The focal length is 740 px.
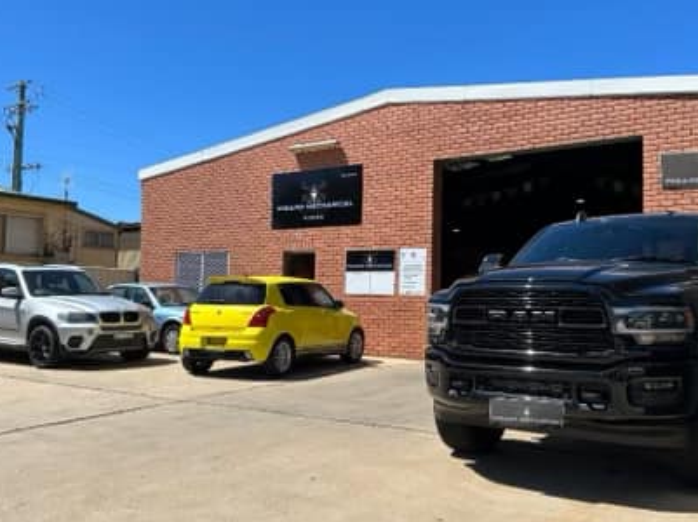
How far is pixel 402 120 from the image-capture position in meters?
15.1

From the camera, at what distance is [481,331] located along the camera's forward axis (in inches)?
205

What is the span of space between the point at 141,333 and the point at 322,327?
3251 millimetres

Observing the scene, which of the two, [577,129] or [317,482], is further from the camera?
[577,129]

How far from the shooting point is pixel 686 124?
451 inches

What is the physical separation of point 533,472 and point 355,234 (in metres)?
10.4

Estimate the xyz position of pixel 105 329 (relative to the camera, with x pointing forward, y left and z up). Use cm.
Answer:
(1253, 409, -115)

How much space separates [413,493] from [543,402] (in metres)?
1.09

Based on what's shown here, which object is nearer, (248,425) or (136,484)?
(136,484)

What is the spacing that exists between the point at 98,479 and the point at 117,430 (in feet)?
6.53

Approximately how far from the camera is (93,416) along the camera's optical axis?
8186 mm

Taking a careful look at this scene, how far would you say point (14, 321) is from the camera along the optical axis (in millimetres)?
13137

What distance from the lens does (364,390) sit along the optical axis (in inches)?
406

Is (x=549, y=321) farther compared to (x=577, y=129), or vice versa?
(x=577, y=129)

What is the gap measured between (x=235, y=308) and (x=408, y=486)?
665 cm

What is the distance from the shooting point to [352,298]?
15.6m

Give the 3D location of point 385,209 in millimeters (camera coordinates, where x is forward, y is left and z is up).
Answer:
(15233, -754, 1055)

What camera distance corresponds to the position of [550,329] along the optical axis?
4853 mm

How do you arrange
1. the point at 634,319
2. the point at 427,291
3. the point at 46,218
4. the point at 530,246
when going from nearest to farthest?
1. the point at 634,319
2. the point at 530,246
3. the point at 427,291
4. the point at 46,218

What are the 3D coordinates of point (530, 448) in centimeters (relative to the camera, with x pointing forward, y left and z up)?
(644, -158, -163)

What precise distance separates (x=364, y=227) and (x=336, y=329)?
3.13 meters

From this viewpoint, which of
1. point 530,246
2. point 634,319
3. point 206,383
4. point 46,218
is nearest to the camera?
point 634,319

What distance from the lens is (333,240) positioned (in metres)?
16.1
